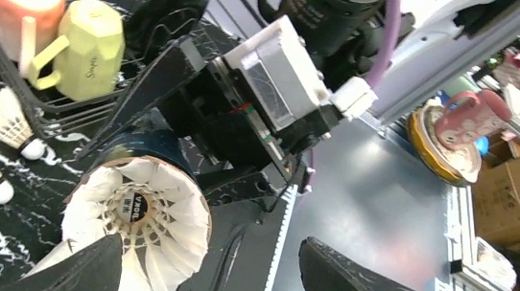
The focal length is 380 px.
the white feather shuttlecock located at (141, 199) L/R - Left.
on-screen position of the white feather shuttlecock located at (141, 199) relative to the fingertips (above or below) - Above.
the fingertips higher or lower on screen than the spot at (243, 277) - Higher.
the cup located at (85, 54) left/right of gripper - Left.
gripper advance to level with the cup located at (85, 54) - 330 millimeters.
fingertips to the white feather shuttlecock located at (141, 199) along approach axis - 34 millimeters.
